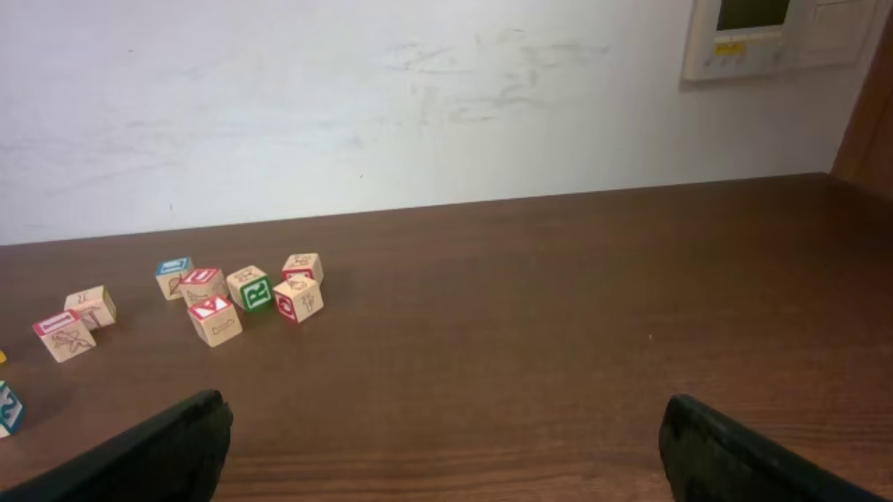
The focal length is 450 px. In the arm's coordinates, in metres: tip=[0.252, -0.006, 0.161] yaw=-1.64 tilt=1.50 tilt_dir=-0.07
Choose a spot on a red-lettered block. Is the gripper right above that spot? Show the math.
Red-lettered block: at (203, 285)
Going straight down, the gripper lands: below the picture
Error right in the picture ~ -0.245 m
Error up in the picture ~ 0.299 m
Picture right, in the arm's axes = (cos(yaw), sin(yaw)) = (cos(-1.64), sin(-1.64)) = (-0.069, -0.998)
Picture up, in the arm's axes = (-sin(yaw), cos(yaw)) = (0.998, -0.069)
Move = error right * picture right + error up * picture up = -0.245 * (-0.069, -0.998) + 0.299 * (0.998, -0.069) = (0.315, 0.224) m
New position = tip + move = (0.252, -0.006) + (0.315, 0.224) = (0.567, 0.218) m
Distance to move = sqrt(0.315**2 + 0.224**2) = 0.387 m
Lined up (within 0.02 m)? 0.387 >= 0.02, so no
